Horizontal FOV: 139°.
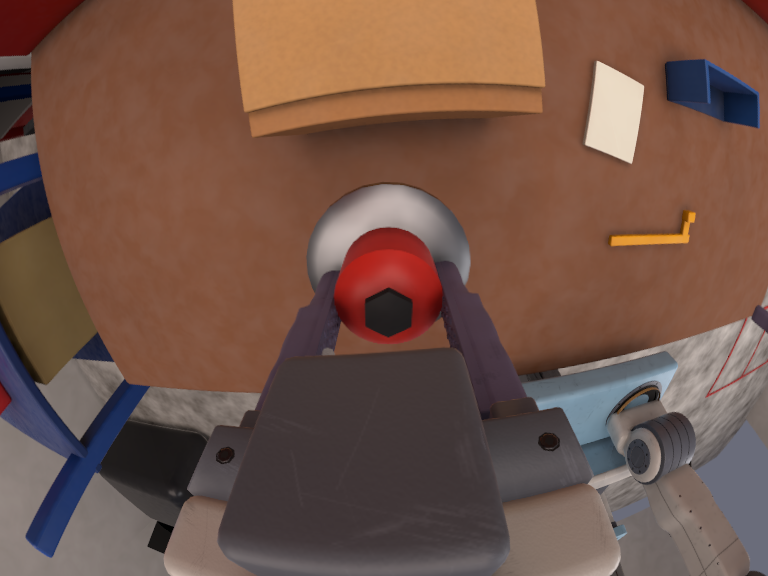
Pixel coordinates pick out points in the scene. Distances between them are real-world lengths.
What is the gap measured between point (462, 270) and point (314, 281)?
81mm

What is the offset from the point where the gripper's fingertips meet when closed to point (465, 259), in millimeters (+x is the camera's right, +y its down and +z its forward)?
(41, -11, -3)

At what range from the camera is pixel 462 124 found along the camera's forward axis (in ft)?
1.05

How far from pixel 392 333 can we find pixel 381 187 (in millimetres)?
71

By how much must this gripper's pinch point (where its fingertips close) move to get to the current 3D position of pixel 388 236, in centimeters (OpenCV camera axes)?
(-0.1, -1.9, -2.7)

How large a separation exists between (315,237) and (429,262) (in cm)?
6.3

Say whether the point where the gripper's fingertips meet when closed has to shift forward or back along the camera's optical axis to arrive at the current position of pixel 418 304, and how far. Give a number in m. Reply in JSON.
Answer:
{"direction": "back", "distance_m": 0.039}

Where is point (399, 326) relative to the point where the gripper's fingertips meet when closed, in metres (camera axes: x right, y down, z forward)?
(0.003, 0.020, -0.041)

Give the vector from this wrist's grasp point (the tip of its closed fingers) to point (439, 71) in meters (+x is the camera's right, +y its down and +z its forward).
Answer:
(0.034, -0.141, 0.007)

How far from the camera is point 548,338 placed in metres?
0.46

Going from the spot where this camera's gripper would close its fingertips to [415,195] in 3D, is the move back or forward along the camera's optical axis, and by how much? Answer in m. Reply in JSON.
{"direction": "back", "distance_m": 0.019}

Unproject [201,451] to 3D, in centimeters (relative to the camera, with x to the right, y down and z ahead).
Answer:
(-137.1, 122.9, 187.9)

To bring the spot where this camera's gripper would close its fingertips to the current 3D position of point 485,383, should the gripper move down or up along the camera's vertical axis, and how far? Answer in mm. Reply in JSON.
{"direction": "down", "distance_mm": 31}

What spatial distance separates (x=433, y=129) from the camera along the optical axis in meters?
0.32

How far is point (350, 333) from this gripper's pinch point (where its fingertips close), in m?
0.30

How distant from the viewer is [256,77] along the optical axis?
0.18 meters

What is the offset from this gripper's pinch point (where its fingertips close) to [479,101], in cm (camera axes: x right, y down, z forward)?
(6.5, -12.8, 2.2)

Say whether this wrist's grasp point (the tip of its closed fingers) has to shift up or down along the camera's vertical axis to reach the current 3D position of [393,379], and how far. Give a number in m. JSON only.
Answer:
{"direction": "down", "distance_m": 0.017}

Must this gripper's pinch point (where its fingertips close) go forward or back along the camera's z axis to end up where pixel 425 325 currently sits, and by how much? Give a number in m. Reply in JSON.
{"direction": "back", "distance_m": 0.030}

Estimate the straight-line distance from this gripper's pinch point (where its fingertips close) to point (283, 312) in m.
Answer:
0.31
